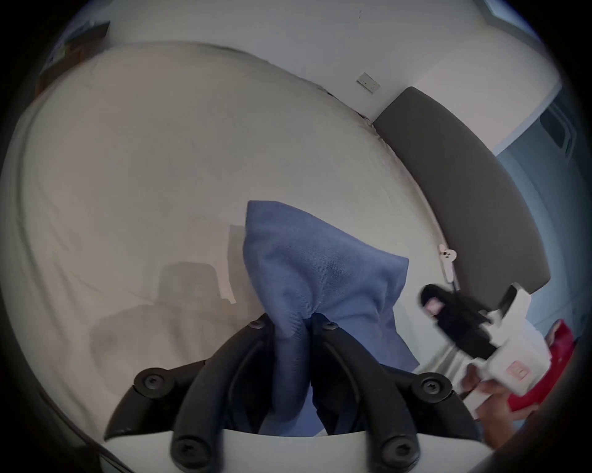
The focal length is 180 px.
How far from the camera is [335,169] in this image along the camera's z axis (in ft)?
1.142

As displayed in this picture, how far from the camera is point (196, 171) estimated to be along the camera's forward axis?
0.575 ft

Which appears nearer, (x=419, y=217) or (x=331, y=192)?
(x=331, y=192)

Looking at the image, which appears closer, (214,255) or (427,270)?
(214,255)

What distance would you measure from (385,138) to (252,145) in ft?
3.907

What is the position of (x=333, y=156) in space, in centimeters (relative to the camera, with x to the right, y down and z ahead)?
(8.5, -18.8, 37.4)

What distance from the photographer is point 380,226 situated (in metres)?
0.339

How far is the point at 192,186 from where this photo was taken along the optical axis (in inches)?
6.50

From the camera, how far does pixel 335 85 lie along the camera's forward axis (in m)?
0.891

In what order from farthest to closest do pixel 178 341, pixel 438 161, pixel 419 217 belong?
pixel 438 161, pixel 419 217, pixel 178 341

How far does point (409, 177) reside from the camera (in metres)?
0.824

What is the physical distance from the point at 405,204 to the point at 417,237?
137mm

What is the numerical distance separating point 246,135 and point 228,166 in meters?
0.088

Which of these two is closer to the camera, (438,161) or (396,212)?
(396,212)

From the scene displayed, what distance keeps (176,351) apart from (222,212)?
0.457ft

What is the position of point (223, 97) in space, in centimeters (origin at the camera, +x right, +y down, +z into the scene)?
(-15.7, -30.1, 27.5)

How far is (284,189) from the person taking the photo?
236 millimetres

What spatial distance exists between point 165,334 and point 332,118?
76.0 centimetres

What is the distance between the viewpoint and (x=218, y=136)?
0.712ft

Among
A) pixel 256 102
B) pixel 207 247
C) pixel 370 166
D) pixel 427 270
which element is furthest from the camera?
pixel 370 166

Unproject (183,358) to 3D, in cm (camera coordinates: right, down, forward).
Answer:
(-8.9, 9.6, 9.8)

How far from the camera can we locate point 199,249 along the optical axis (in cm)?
14.4

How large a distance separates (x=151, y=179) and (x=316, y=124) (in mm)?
454
